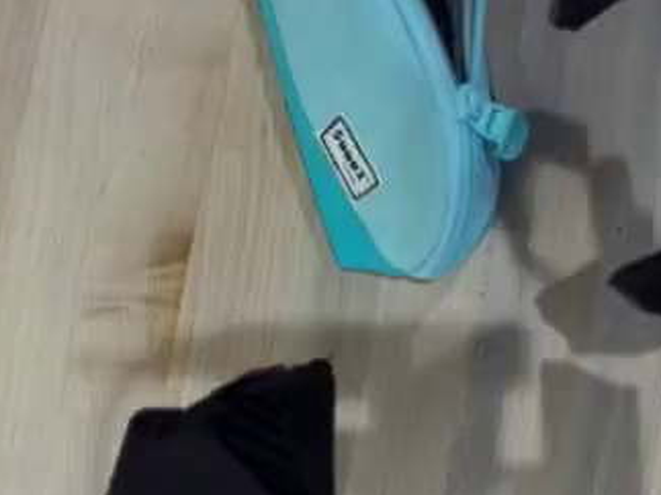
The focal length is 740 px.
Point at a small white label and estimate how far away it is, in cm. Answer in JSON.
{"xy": [353, 166], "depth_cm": 30.9}
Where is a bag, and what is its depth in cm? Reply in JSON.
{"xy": [404, 129], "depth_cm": 28.0}
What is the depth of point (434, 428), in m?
0.34
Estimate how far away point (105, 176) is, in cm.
35.5
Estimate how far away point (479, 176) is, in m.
0.28
